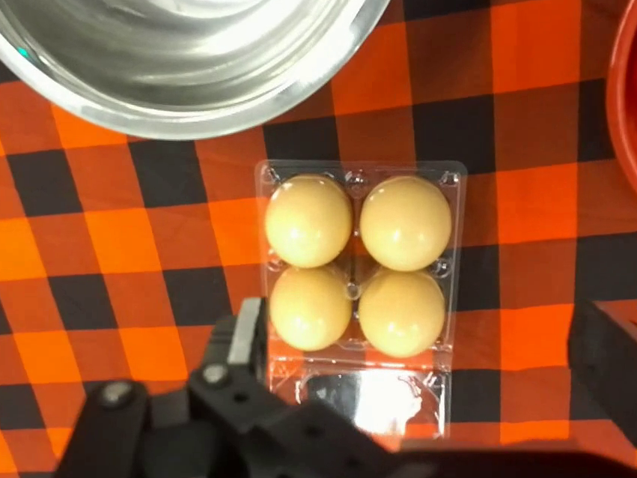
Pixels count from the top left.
### The tan egg at (406, 215) stays where it is. Does the silver dish at (171, 61) need to be moved left or right to reach it?
right

### The silver dish at (171, 61) stays where it is. Does the tan egg at (406, 215) need to move up or down in the image to get there?
up

### Given a maximum jaw aperture of 94 millimeters, is the tan egg at (406, 215) too wide to be grasped between the jaws?
No.

